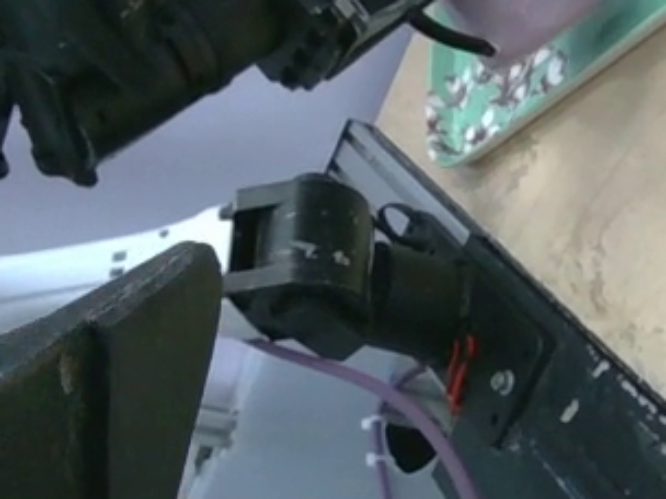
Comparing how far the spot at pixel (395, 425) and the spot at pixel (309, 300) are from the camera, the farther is the spot at pixel (395, 425).
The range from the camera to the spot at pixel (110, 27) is 14 inches.
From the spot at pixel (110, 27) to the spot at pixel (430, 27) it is 8 inches.
